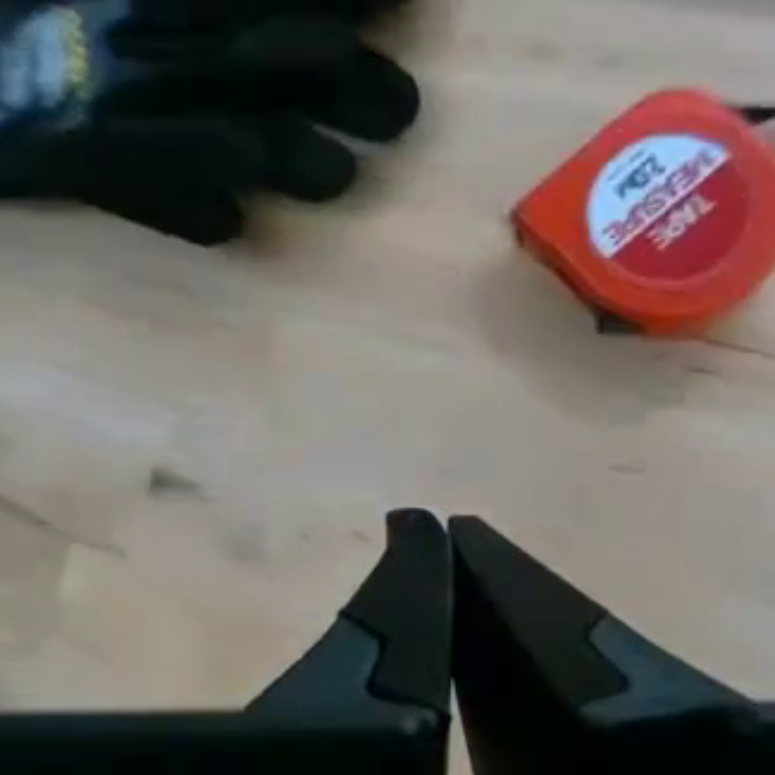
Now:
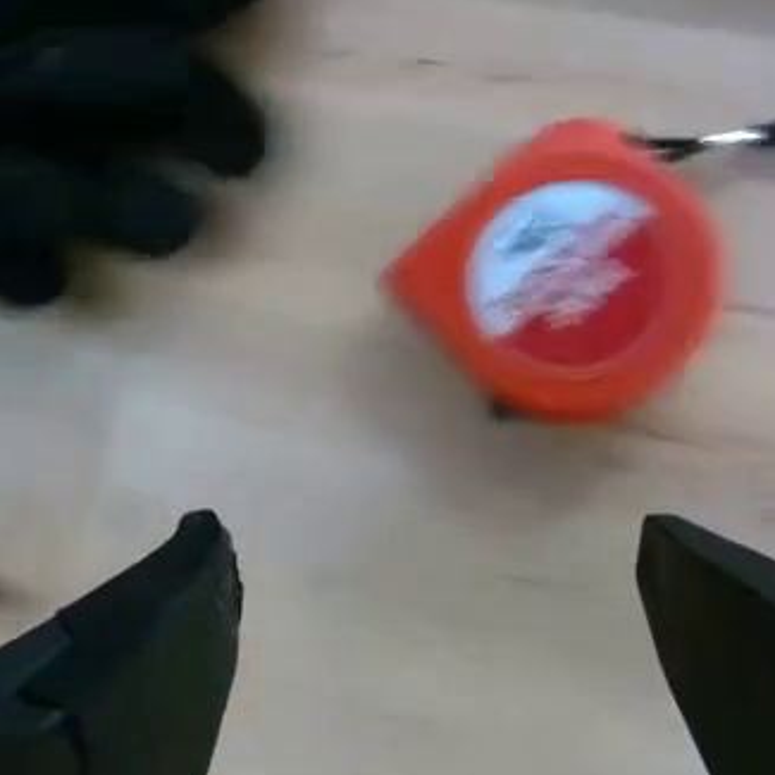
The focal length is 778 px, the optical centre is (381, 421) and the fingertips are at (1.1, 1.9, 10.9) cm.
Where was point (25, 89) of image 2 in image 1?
[222, 68]
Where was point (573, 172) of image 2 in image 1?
[674, 127]
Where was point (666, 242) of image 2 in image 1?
[749, 184]
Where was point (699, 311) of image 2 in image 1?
out of view
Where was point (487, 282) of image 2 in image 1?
[602, 213]
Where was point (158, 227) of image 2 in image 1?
[326, 176]
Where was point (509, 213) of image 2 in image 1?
[621, 158]
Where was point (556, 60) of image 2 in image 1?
[653, 46]
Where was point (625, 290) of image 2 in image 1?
[713, 220]
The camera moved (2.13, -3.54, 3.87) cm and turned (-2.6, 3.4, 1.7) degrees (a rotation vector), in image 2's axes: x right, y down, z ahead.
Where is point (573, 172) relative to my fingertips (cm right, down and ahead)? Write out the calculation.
In image 1: (674, 127)
Lens distortion: small
With the camera's turn undone = (674, 127) rotated by (2.6, -3.4, -1.7) degrees = (618, 84)
Shift in y = 84 - 172 = -88 px
Pixels from centre = 84 - 421 = -337 px
Depth = (focal length × move down - pixels from centre × move ahead) / shift = (778 × (-3.54) - (-337) × 3.87) / (-88) = (-2754.12 - (-1304.19)) / (-88) = -1449.93 / (-88) = 16.5 cm
Right of the camera = (x - centre x) × depth / focal length = (573 - 381) × 16.5 / 778 = 4.1 cm
Down from the camera = (y - centre y) × depth / focal length = (172 - 421) × 16.5 / 778 = -5.3 cm
From the fingertips = (right, down, depth) - fingertips = (4.1, -5.3, 16.5) - (1.1, 1.9, 10.9) = (3.0, -7.2, 5.6) cm
Between the fingers? no
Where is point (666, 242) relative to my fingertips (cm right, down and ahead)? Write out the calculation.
In image 1: (749, 184)
Lens distortion: small
With the camera's turn undone = (749, 184) rotated by (2.6, -3.4, -1.7) degrees = (691, 141)
Shift in y = 141 - 242 = -101 px
Pixels from centre = 141 - 421 = -280 px
Depth = (focal length × move down - pixels from centre × move ahead) / shift = (778 × (-3.54) - (-280) × 3.87) / (-101) = (-2754.12 - (-1083.6)) / (-101) = -1670.52 / (-101) = 16.5 cm
Right of the camera = (x - centre x) × depth / focal length = (666 - 381) × 16.5 / 778 = 6.0 cm
Down from the camera = (y - centre y) × depth / focal length = (242 - 421) × 16.5 / 778 = -3.8 cm
From the fingertips = (right, down, depth) - fingertips = (6.0, -3.8, 16.5) - (1.1, 1.9, 10.9) = (4.9, -5.7, 5.6) cm
Between the fingers? no
